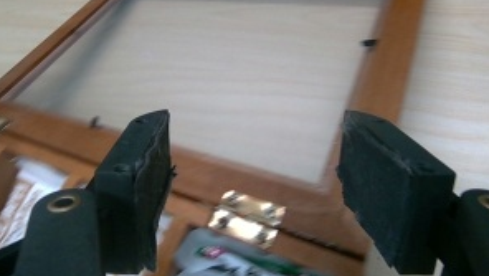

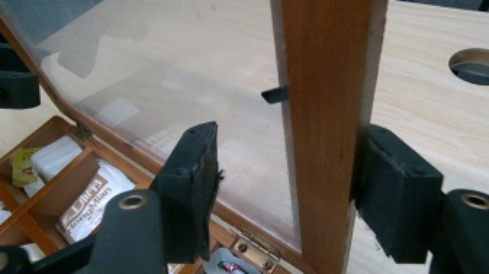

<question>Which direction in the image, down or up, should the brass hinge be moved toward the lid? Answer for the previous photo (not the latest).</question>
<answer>Up.</answer>
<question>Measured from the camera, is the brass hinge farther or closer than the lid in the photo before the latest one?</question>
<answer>Closer.</answer>
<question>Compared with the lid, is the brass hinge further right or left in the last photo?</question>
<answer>Right.</answer>
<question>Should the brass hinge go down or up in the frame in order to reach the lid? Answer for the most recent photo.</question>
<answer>Up.</answer>
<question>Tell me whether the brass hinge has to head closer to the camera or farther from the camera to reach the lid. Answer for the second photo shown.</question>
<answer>Closer.</answer>
